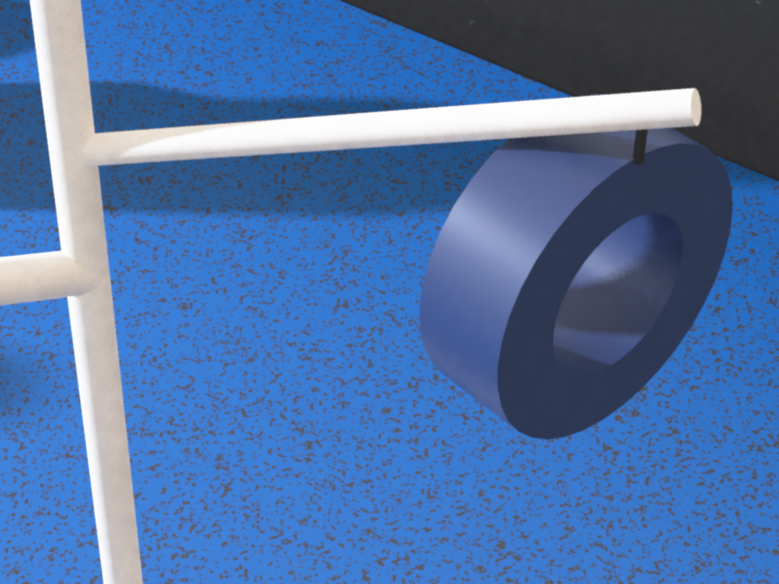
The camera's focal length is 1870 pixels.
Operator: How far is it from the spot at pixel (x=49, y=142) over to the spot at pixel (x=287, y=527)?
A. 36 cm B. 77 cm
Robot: A
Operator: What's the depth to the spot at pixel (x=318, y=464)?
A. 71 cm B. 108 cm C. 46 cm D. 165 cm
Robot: A
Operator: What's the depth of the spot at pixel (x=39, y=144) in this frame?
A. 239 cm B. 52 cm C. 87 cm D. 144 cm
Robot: C
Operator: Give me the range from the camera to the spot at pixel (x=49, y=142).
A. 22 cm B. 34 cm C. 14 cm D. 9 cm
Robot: B
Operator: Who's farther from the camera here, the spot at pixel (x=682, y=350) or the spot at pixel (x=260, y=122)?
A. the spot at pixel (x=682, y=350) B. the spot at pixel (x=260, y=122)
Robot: A
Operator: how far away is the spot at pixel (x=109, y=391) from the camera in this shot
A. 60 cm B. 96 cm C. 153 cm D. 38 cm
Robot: D
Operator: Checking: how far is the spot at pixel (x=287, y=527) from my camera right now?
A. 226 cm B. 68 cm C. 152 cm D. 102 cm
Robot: B
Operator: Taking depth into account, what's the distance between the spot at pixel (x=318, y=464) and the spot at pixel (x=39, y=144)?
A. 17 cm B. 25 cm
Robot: B
